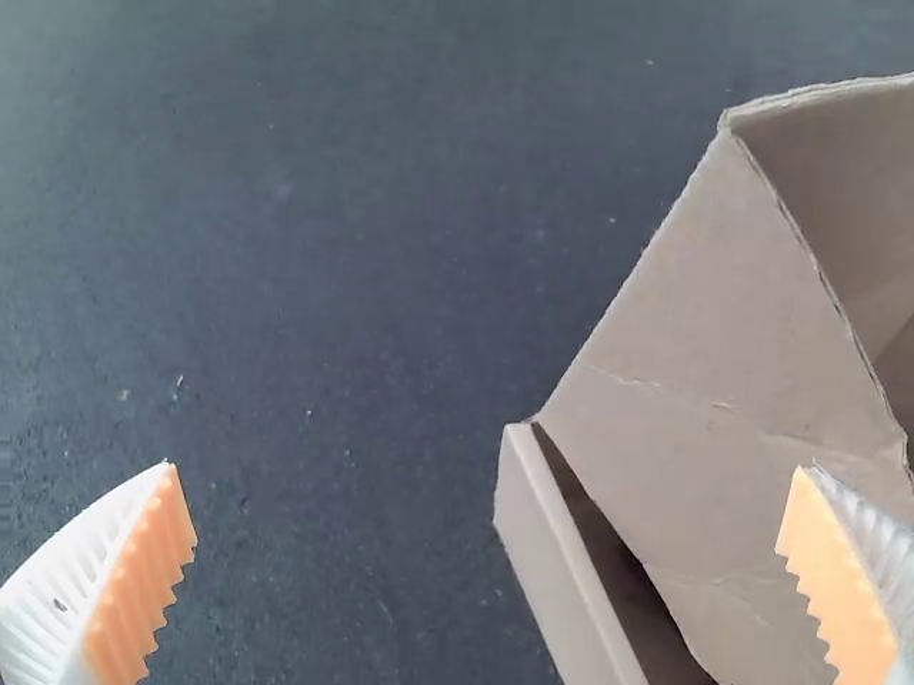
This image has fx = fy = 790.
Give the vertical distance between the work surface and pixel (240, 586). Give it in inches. approximately 0.0 inches
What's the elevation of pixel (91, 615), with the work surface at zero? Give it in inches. approximately 6.6 inches
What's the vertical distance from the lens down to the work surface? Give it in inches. approximately 10.4 inches
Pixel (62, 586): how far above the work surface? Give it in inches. approximately 6.5 inches
